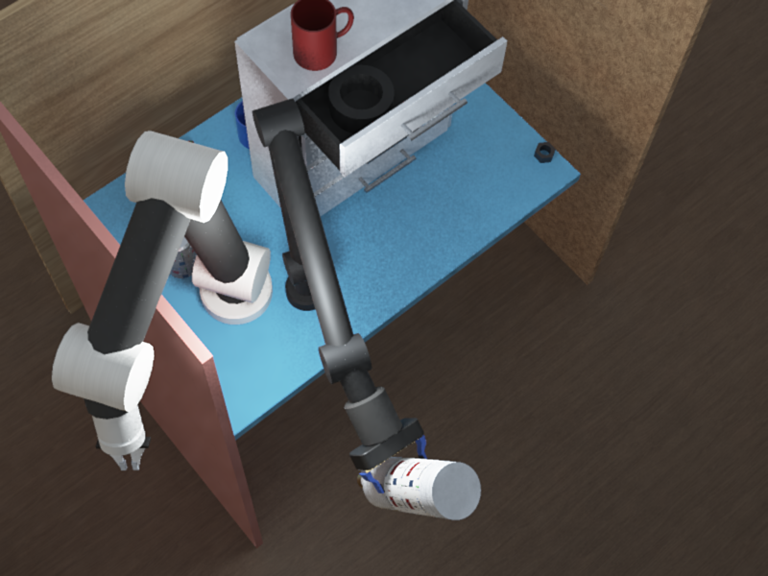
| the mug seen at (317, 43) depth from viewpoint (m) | 1.94 |
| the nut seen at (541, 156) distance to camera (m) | 2.45 |
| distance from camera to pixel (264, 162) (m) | 2.31 |
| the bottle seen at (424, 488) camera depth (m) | 1.79 |
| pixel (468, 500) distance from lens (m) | 1.80 |
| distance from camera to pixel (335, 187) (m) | 2.32 |
